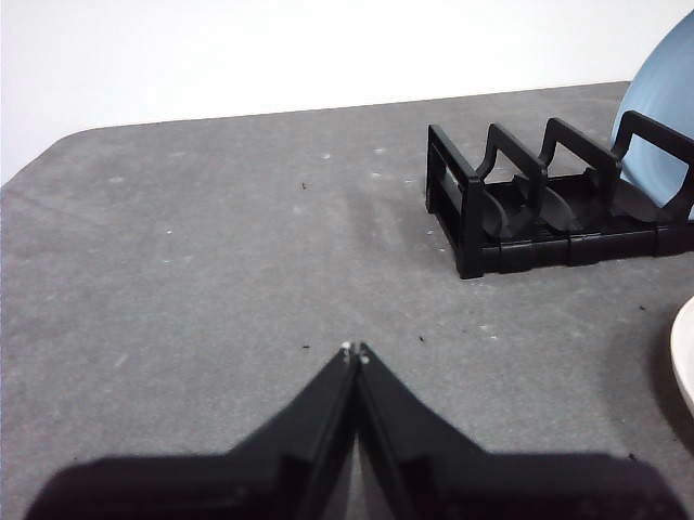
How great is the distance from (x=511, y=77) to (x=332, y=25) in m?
0.280

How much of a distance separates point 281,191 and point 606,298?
12.25 inches

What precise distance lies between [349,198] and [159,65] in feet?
1.316

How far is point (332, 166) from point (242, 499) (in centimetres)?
51.4

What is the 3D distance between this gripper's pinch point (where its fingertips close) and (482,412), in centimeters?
15.7

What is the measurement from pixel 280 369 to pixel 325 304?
0.064 m

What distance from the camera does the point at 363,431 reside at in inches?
4.20

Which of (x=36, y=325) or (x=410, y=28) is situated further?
(x=410, y=28)

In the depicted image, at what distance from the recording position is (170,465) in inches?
2.21

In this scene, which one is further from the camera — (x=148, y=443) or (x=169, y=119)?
(x=169, y=119)

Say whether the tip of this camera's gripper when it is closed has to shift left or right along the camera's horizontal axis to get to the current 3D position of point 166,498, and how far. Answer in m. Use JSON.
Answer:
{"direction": "left", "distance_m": 0.021}

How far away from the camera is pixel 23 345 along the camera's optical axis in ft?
1.053

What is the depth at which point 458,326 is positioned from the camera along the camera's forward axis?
313 mm

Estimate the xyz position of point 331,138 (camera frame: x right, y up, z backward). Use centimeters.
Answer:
(-3.1, 15.6, -62.6)

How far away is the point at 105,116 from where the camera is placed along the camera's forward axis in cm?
71.2

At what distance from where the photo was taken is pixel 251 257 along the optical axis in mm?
395

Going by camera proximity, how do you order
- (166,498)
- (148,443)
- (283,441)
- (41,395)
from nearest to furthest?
(166,498), (283,441), (148,443), (41,395)

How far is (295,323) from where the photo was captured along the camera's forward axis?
324 millimetres

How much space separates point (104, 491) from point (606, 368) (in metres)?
0.283

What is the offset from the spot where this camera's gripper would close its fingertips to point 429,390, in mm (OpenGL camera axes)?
(40, -42, -148)

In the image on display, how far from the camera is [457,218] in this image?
0.368 m

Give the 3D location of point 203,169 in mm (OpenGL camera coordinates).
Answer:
(-172, 104, -560)

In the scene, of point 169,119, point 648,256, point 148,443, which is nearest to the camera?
point 148,443

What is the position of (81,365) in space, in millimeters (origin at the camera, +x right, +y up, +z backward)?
(-167, -64, -302)

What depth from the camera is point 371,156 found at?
22.23 inches

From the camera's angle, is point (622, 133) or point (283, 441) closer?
point (283, 441)

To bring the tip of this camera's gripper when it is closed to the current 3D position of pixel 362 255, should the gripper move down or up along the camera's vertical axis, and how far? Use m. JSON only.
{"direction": "up", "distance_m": 0.034}
